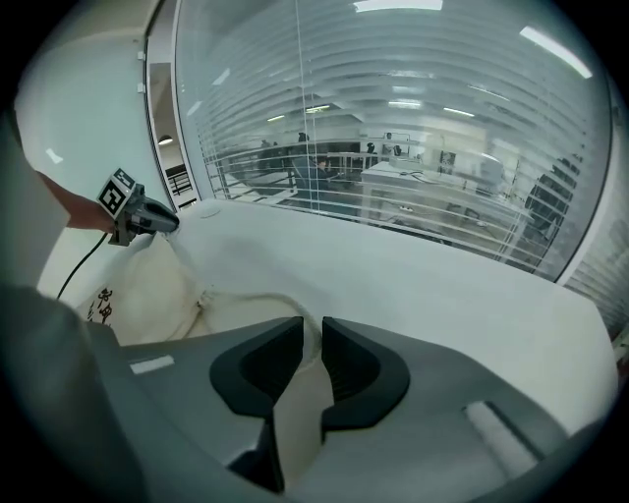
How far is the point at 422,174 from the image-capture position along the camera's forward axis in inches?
6.72

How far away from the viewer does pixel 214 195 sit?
455 millimetres

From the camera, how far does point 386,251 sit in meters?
0.197

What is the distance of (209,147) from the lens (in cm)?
35.9

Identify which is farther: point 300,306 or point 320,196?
point 320,196

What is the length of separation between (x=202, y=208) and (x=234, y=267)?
0.338m

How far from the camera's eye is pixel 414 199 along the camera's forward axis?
0.194 m

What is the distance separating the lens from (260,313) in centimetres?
13.8

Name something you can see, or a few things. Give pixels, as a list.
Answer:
- cord (274, 296)

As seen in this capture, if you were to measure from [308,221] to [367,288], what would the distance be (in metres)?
0.163

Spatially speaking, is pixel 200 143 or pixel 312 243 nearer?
pixel 312 243

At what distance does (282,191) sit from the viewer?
302 mm

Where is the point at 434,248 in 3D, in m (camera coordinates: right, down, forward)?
(0.189, 0.002, 0.199)

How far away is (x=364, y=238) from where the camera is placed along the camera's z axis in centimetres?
22.5

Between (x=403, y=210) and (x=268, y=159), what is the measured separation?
0.281 m

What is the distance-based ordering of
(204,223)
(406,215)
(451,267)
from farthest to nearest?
(204,223)
(406,215)
(451,267)

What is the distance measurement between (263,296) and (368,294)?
4.44 inches

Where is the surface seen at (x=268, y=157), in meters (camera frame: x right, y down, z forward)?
(-0.100, -0.190, 0.280)
